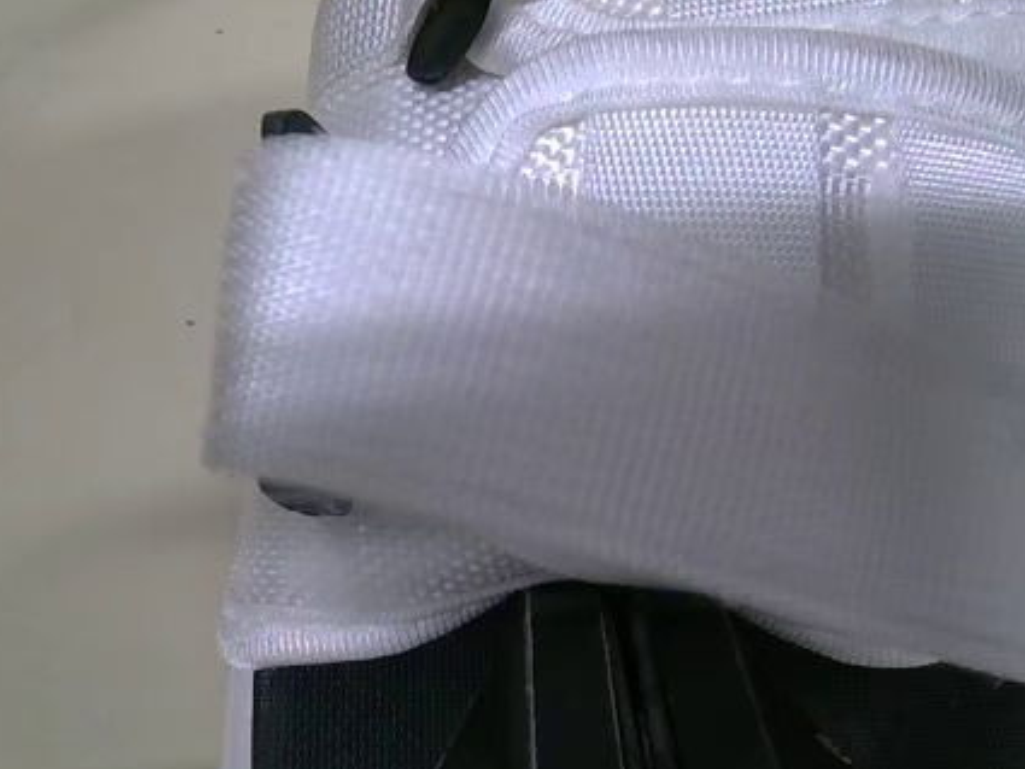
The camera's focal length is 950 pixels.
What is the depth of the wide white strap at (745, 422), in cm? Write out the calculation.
Actual span ~ 2.5 cm
Endpoints: (710, 591), (778, 272)
Span in pixels = sqrt((778 - 710)**2 + (591 - 272)**2) = 326 px
Depth = focal length * actual span / span in pixels = 950 * 2.5 / 326 = 7.3 cm
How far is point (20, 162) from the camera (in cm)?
13.0
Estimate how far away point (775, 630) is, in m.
0.088
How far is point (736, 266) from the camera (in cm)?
7.1
